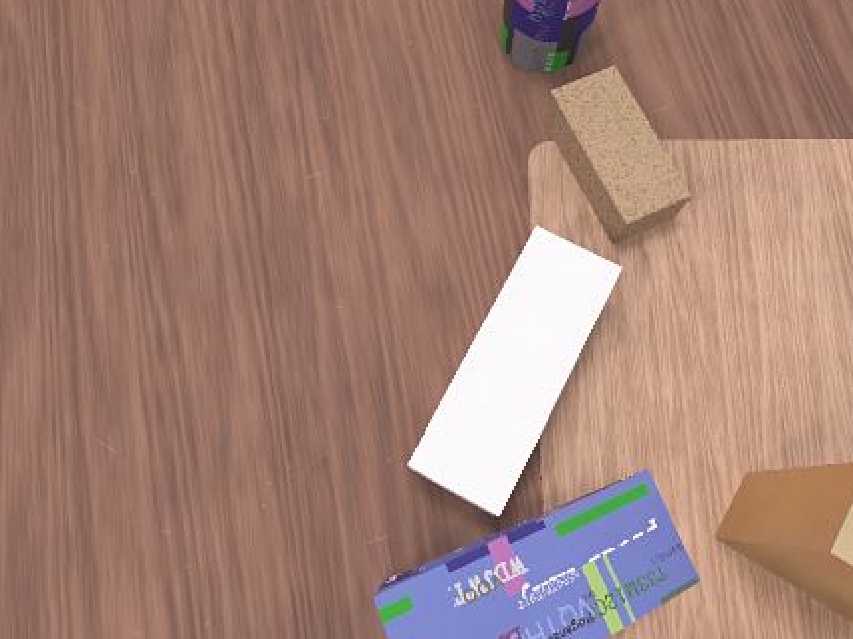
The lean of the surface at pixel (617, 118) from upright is 90 degrees.
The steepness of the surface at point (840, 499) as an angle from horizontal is 90 degrees.
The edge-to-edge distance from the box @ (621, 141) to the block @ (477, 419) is 2.9 cm.
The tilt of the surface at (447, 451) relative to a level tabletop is 0 degrees.
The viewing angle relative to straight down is 16 degrees.
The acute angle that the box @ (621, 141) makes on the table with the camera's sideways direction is 66 degrees.
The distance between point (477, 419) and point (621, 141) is 17.0 cm.
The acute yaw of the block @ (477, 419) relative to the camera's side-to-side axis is 61 degrees.
